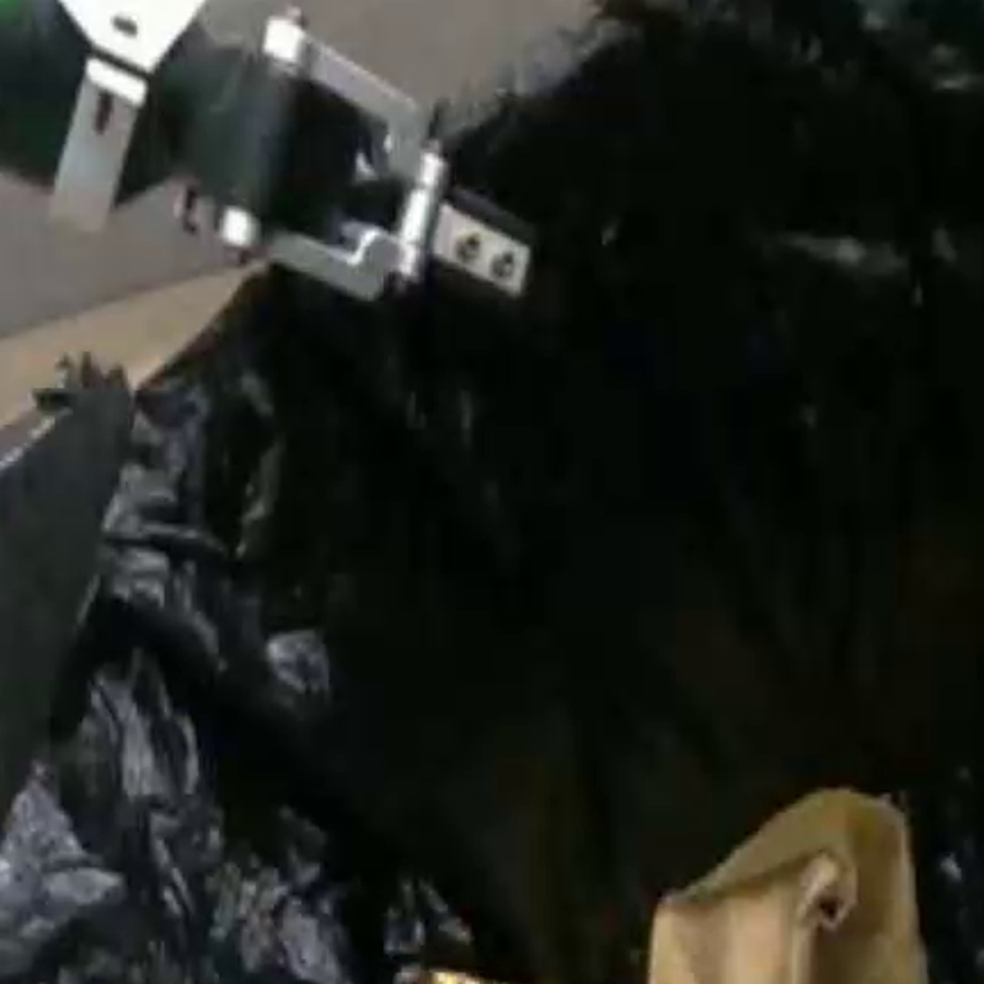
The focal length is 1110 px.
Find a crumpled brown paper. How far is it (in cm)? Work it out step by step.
Pixel: (791, 918)
Endpoints: (672, 892), (919, 922)
Apparent size = √((919 − 672)² + (922 − 892)²) = 249 px
Actual size ≈ 7.9 cm
Depth = focal length × actual size ÷ apparent size = 1110 × 7.9 ÷ 249 = 35.2 cm
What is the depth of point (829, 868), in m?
0.355
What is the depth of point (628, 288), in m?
0.313
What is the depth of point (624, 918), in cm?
37.5
